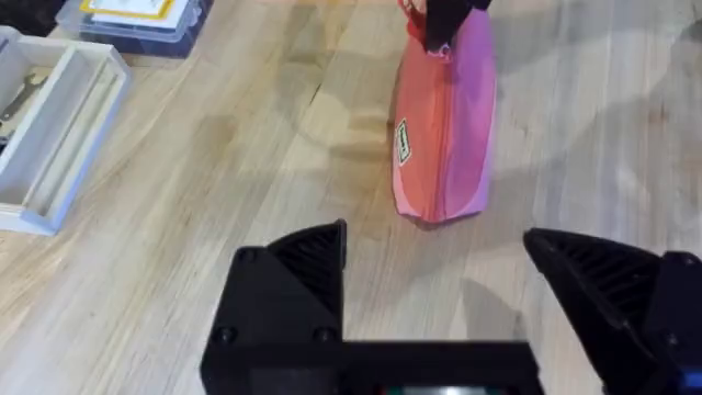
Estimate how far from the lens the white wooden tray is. 36.8 centimeters
